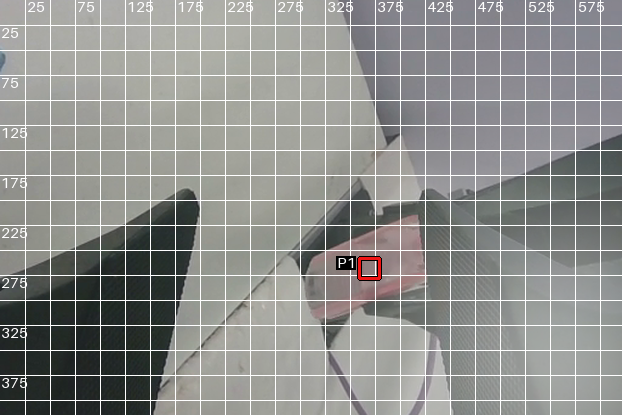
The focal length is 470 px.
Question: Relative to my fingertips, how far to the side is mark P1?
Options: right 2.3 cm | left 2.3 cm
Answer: right 2.3 cm

